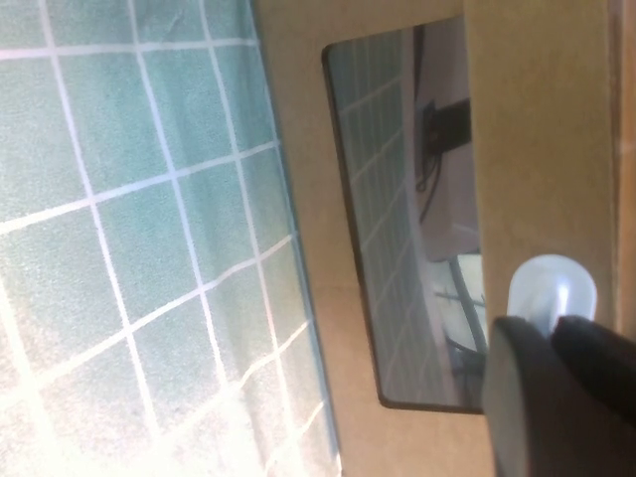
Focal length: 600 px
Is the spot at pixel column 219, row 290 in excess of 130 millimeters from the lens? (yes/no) Yes
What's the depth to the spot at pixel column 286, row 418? That's 31.0 centimeters.
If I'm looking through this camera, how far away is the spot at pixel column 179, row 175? Maybe 25.2 centimeters.
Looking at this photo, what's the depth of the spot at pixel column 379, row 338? Approximately 29.9 centimeters.
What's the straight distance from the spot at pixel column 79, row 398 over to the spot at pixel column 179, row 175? Around 9.7 centimeters.
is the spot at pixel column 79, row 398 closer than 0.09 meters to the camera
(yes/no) No
